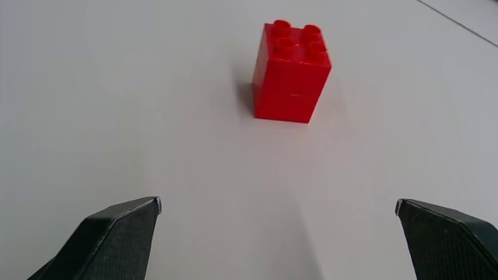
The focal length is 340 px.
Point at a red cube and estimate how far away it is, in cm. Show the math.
Position in the image: (290, 71)
Endpoints: (283, 121), (299, 27)
Size in the image = √((299 − 283)² + (121 − 27)²) = 95 px
Real size ≈ 4.8 cm
Depth = focal length × real size / size in the image = 340 × 4.8 / 95 = 17.2 cm
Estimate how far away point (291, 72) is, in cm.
16.3
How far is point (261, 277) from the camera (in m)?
0.126
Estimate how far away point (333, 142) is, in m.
0.179
